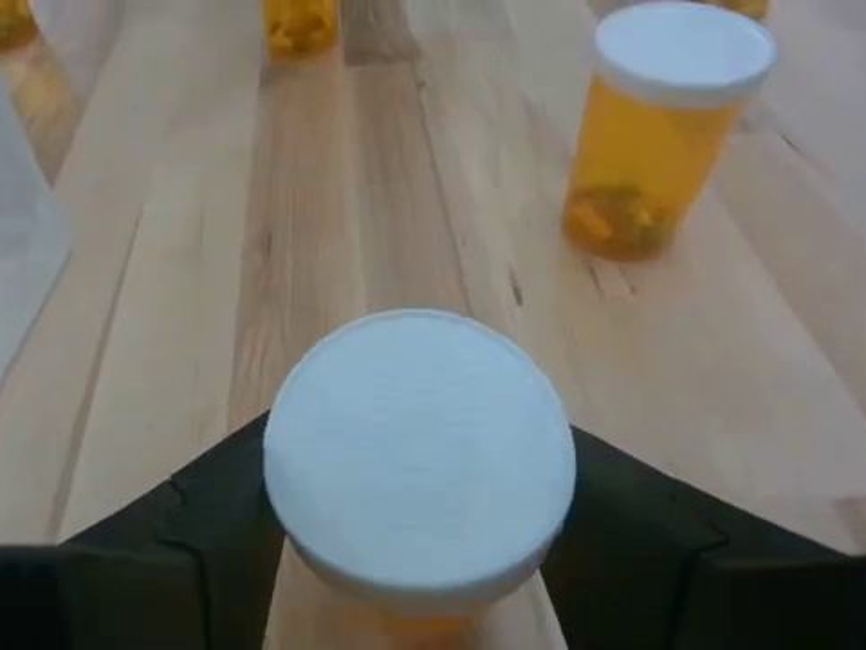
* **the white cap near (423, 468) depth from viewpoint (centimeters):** 7.7
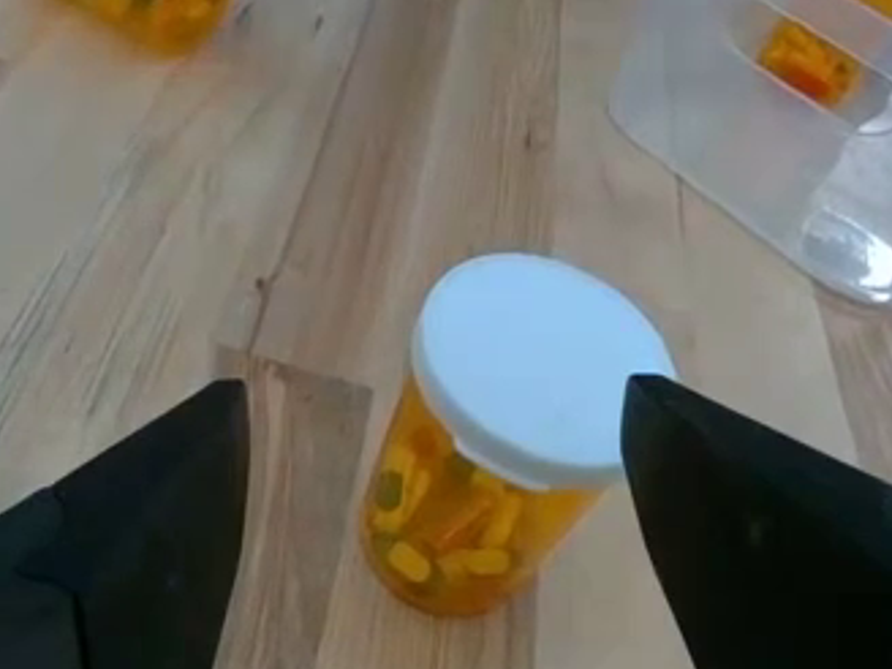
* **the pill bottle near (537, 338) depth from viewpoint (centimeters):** 15.5
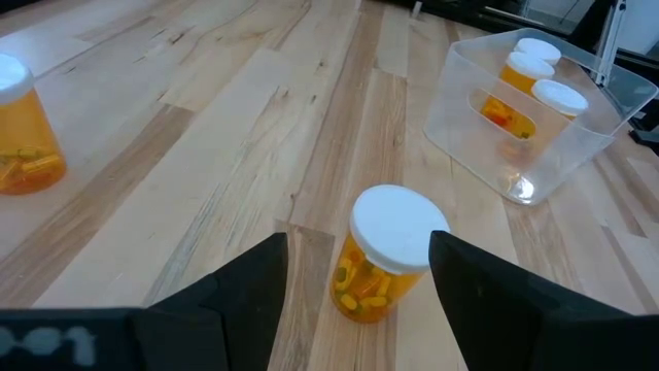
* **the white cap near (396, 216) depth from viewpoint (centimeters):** 15.5
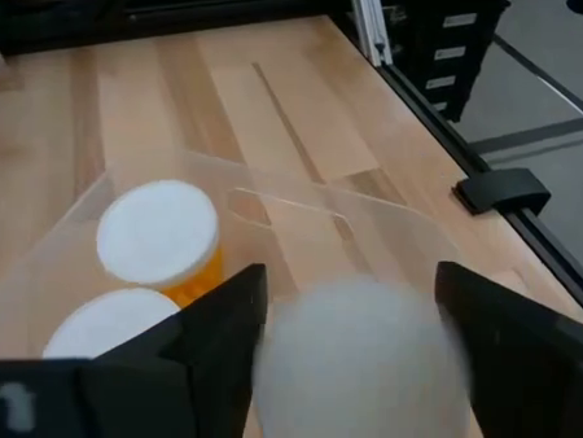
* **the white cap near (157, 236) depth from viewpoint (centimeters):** 15.1
